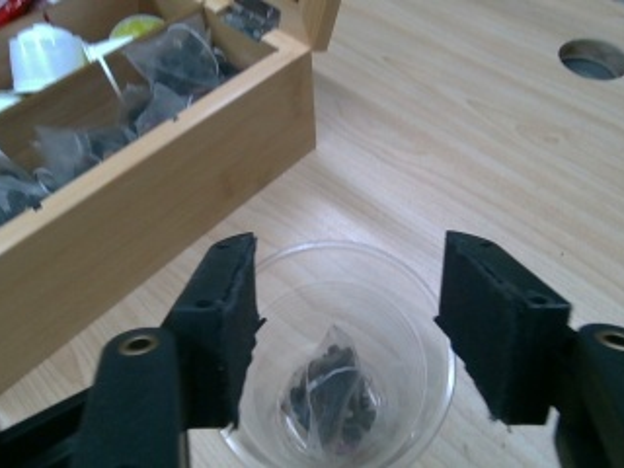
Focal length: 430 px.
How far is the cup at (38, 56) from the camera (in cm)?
23.8
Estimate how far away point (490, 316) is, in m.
0.079
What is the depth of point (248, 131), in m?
0.226
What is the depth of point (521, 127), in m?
0.285
